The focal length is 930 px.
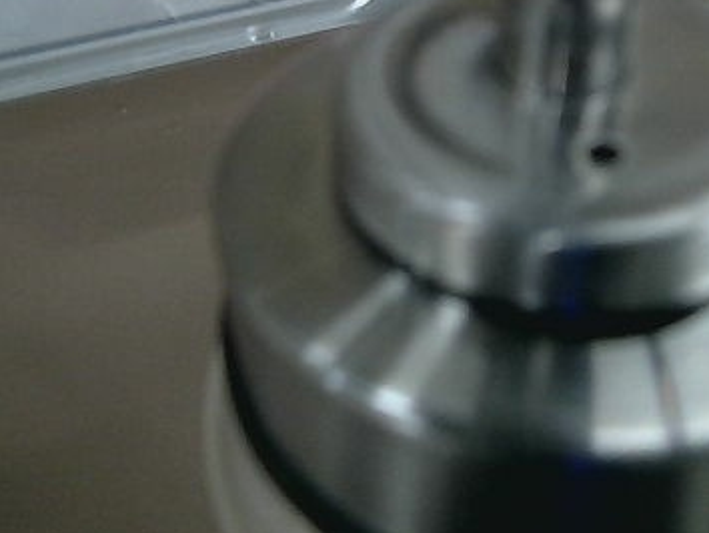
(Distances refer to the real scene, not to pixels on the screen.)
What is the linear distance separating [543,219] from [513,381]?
0.027m

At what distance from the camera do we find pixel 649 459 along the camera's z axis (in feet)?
0.504

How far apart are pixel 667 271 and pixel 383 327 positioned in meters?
0.048

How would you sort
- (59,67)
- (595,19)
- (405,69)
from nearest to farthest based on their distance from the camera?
(595,19)
(405,69)
(59,67)

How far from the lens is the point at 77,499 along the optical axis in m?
0.267

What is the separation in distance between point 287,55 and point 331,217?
12.5cm

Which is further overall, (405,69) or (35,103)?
(35,103)

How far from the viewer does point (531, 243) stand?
14.8cm

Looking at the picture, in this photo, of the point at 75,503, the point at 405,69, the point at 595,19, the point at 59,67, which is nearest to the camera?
the point at 595,19

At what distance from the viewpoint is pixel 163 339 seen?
27.4 centimetres

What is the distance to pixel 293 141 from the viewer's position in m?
0.205

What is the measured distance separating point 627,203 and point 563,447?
4.1cm

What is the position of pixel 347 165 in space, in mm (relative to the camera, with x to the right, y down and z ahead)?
(-1, -18, 168)

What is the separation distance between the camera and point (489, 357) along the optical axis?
0.153 meters

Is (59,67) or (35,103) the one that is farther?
(35,103)

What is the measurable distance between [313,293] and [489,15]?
0.061 meters

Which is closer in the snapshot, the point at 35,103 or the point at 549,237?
the point at 549,237

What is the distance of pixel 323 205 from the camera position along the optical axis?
0.182 m

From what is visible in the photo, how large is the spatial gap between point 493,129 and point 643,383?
0.050 m

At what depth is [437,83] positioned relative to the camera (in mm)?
165

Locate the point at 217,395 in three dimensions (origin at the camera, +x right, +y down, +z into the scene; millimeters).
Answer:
(-39, 37, 276)

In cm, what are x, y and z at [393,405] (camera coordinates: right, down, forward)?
(0.6, 2.2, 15.2)

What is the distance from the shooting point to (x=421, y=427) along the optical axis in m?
0.151
